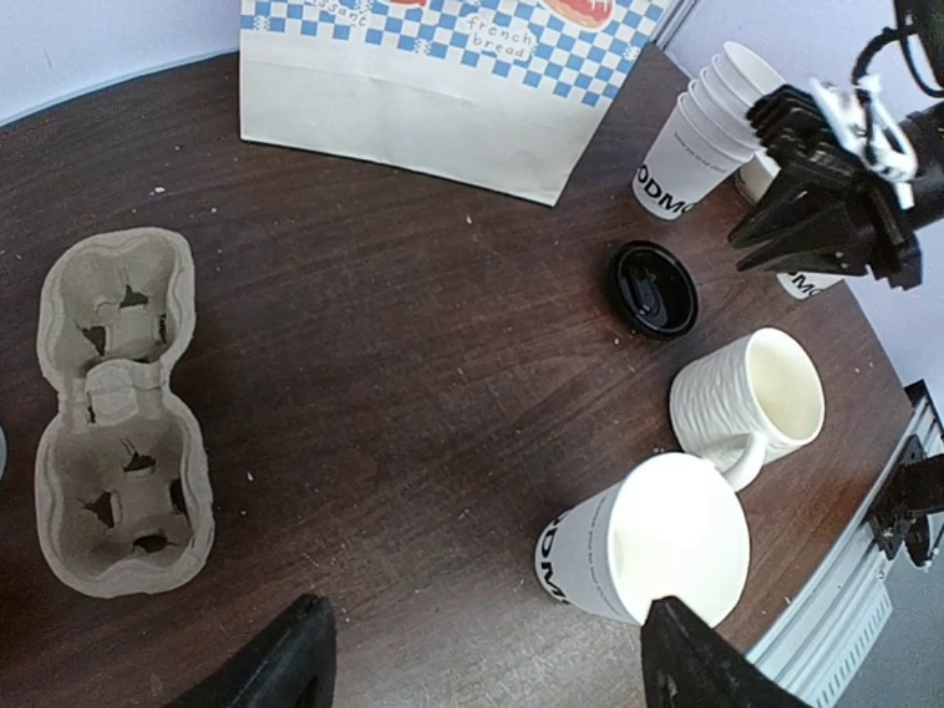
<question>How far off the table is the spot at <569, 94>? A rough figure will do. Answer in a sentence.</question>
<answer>Its height is 109 millimetres.</answer>
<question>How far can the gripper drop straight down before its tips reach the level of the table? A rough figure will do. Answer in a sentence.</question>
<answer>I'd estimate 193 millimetres.</answer>
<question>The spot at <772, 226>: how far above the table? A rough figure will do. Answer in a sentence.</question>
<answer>Its height is 163 millimetres.</answer>
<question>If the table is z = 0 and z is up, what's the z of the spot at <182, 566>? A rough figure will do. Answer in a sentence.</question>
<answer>It's 47 millimetres up.</answer>
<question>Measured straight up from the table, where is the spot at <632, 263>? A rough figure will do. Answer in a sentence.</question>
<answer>Its height is 15 millimetres.</answer>
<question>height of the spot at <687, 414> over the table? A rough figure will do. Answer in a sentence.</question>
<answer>Its height is 22 millimetres.</answer>
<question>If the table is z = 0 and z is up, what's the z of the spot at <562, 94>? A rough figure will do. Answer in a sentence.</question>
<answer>It's 107 millimetres up.</answer>
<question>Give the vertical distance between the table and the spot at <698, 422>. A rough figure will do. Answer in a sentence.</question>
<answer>Its height is 31 millimetres.</answer>
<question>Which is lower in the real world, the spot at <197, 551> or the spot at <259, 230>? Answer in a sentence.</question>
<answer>The spot at <259, 230> is lower.</answer>
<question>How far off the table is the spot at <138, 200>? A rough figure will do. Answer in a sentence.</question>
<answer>Its height is 0 millimetres.</answer>
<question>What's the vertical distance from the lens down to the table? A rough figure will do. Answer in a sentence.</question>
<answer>The camera is at 294 millimetres.</answer>
